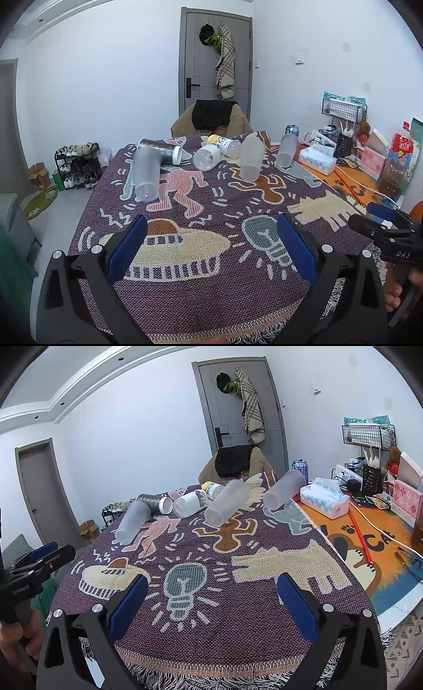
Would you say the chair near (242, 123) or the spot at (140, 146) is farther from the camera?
the chair near (242, 123)
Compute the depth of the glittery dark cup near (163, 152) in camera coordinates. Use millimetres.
486mm
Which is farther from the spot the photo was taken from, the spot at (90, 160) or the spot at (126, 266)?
the spot at (90, 160)
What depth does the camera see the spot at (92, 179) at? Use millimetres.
1551mm
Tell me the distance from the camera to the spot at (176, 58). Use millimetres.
1462mm
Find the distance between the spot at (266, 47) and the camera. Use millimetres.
1331mm
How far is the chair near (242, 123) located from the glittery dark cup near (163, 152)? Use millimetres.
699mm
